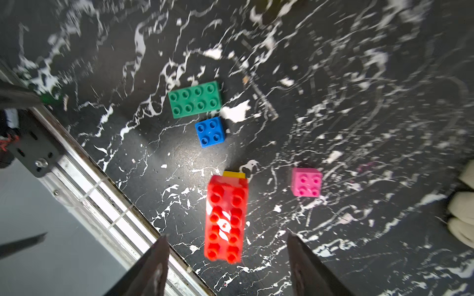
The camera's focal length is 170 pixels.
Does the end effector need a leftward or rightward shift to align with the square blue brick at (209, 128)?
left
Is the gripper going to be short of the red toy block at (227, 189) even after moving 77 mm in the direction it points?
no
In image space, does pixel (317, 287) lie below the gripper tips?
yes
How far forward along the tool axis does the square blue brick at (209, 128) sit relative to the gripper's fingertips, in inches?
5.5 in
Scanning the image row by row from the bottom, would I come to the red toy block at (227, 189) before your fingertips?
no
